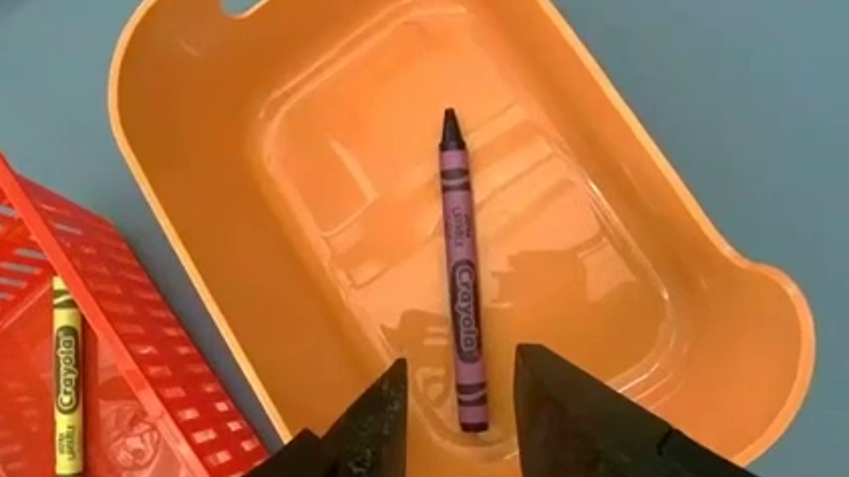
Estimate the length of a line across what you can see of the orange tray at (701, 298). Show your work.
Actual size ≈ 10.5 cm
Opposite edges: (250, 382), (617, 94)
Size in pixels = √((617 - 250)² + (382 - 94)²) = 467 px
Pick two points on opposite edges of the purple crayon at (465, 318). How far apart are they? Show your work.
Actual size ≈ 9.5 cm
Opposite edges: (449, 109), (475, 434)
Size in pixels = √((475 - 449)² + (434 - 109)²) = 326 px
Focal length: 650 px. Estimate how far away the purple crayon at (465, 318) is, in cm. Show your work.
Distance from the camera = focal length × actual size / size in pixels = 650 × 9.5 / 326 = 18.9 cm
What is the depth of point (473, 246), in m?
0.19
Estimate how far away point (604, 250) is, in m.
0.18
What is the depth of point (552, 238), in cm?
18.8
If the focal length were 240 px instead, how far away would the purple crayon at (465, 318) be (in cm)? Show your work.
Distance from the camera = focal length × actual size / size in pixels = 240 × 9.5 / 326 = 7.0 cm
